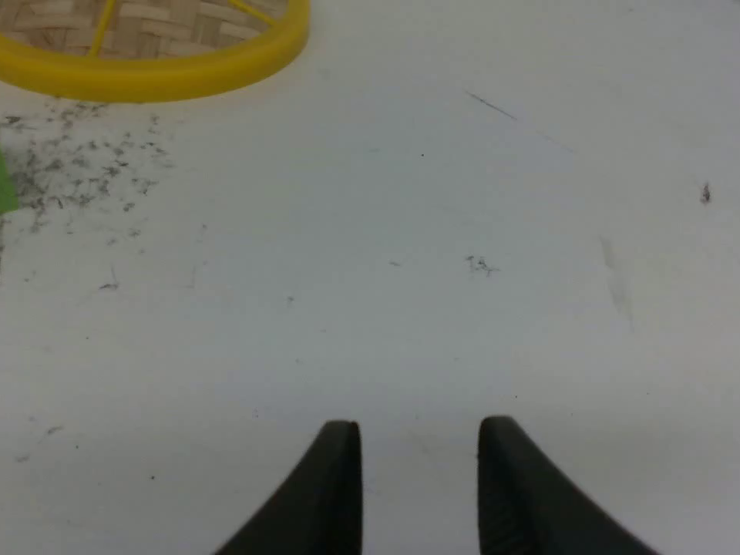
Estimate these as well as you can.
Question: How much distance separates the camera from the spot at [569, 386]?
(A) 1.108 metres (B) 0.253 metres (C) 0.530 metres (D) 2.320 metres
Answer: B

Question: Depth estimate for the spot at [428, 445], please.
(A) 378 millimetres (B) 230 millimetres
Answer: B

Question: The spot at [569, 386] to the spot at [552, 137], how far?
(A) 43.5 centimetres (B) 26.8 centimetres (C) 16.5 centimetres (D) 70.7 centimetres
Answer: C

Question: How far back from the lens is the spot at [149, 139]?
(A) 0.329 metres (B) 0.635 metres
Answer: A

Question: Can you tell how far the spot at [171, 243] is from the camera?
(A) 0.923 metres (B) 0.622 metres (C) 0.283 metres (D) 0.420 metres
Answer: C

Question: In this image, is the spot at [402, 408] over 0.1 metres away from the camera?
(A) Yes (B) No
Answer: A

